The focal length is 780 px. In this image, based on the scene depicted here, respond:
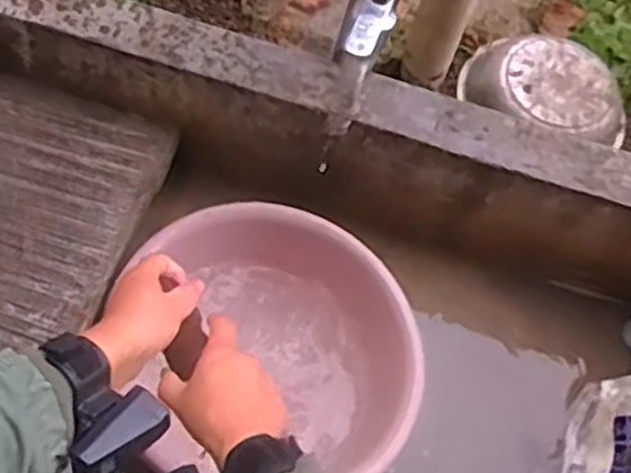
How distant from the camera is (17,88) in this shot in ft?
3.094

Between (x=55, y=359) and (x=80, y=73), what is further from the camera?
(x=80, y=73)

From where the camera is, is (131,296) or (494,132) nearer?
(131,296)

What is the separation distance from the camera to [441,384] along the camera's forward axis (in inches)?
38.54

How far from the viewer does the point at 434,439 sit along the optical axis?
3.100ft

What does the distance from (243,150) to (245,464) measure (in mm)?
538

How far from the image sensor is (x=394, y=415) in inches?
32.03

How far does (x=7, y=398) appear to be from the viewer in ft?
1.455

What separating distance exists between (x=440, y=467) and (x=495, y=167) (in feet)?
1.116

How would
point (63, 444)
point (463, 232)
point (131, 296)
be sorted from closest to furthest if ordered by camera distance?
point (63, 444), point (131, 296), point (463, 232)

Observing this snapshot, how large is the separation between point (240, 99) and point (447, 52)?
41.67 inches

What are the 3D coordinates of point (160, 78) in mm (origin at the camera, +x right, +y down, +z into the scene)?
(-180, -184, 886)

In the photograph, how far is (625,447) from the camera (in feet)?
2.998

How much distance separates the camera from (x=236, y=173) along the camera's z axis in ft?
3.309

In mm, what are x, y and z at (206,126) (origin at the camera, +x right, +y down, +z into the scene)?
(-135, -135, 949)

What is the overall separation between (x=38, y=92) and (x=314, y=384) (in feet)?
1.620

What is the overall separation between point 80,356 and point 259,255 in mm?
410

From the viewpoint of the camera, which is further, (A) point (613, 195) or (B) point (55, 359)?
(A) point (613, 195)

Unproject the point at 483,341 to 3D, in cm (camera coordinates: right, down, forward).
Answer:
(19.9, 12.8, 102.3)

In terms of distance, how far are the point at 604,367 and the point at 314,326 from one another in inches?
14.58

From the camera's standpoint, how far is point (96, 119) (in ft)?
3.101

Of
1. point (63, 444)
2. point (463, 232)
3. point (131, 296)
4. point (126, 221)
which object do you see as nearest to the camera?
point (63, 444)

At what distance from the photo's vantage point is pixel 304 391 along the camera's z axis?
894 millimetres
